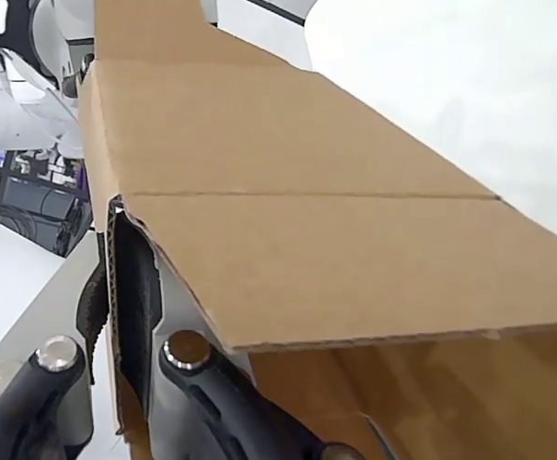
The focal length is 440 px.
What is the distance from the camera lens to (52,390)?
0.07 meters

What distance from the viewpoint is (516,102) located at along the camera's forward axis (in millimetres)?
430

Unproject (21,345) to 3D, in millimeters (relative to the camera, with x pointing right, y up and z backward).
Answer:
(-51, -23, -77)

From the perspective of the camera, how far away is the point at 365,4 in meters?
0.62

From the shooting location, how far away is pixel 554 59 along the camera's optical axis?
413 millimetres

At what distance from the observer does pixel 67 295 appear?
9.3 cm

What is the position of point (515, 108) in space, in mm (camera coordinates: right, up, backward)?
(191, 99, -429)

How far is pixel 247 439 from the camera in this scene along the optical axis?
68 millimetres

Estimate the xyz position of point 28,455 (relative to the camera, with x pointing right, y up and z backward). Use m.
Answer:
(-0.038, -0.035, -0.059)

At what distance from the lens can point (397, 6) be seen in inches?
22.47

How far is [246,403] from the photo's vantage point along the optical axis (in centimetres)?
7.3

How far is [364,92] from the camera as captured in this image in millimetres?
583
